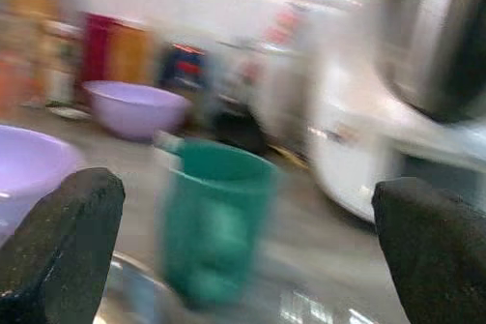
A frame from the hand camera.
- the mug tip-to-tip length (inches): 4.6
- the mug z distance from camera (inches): 9.0
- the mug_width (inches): 2.6
